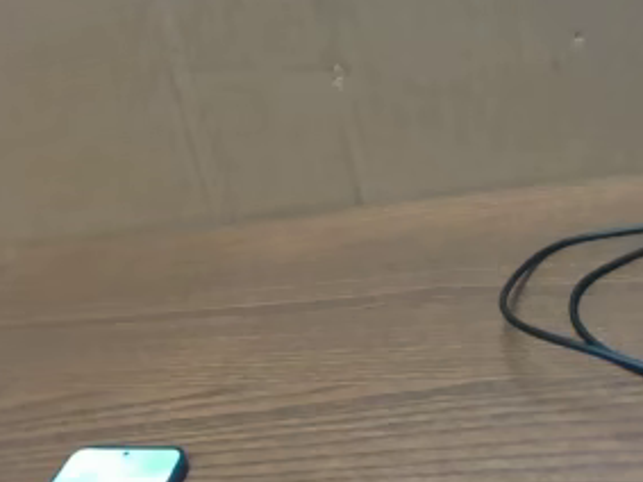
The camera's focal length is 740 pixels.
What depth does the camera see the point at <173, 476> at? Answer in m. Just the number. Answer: 0.387
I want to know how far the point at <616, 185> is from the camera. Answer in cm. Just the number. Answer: 57.4
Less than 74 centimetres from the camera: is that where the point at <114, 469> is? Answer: yes
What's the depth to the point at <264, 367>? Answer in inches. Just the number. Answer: 18.4
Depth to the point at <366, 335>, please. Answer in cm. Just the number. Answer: 47.1
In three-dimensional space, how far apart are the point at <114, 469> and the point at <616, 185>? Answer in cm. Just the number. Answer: 41.8
